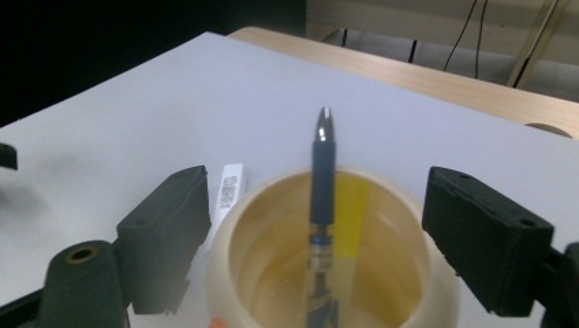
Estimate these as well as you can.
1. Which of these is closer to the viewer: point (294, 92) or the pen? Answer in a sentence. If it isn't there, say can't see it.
The pen sits closer.
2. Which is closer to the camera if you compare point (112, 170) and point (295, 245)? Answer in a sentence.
Point (295, 245) is closer.
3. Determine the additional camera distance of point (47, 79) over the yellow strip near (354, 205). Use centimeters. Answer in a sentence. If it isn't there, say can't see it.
The gap is 64.0 cm.
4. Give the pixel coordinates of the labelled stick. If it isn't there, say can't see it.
(230, 185)
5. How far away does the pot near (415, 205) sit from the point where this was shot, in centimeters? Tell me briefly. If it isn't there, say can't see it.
Roughly 12.5 cm.
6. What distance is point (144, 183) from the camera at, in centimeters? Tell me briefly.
Estimated at 29.4 cm.
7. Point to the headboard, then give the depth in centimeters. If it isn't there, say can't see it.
can't see it
